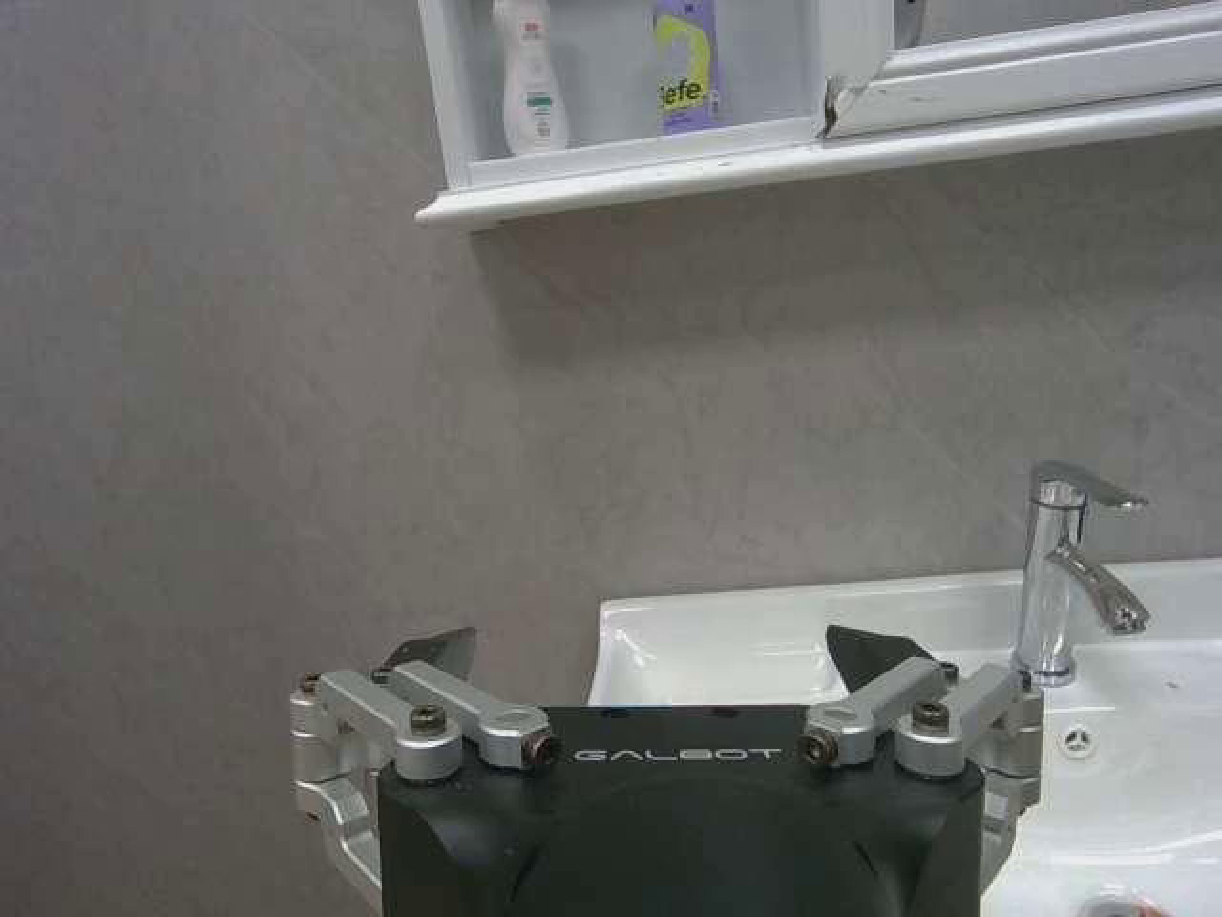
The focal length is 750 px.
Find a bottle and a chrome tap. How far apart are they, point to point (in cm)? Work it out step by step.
Bottle: pixel (537, 119), depth ≈ 56.4 cm
Chrome tap: pixel (1058, 574), depth ≈ 60.6 cm
Difference in the image plane ≈ 54.8 cm
Depth difference = 60.6 - 56.4 = 4.2 cm
Straight-line distance = sqrt(difference in the image plane^2 + depth difference^2) = sqrt(54.8^2 + 4.2^2) = 55.0 cm
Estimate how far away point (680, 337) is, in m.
0.67
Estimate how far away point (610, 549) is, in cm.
73.6
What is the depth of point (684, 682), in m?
0.69
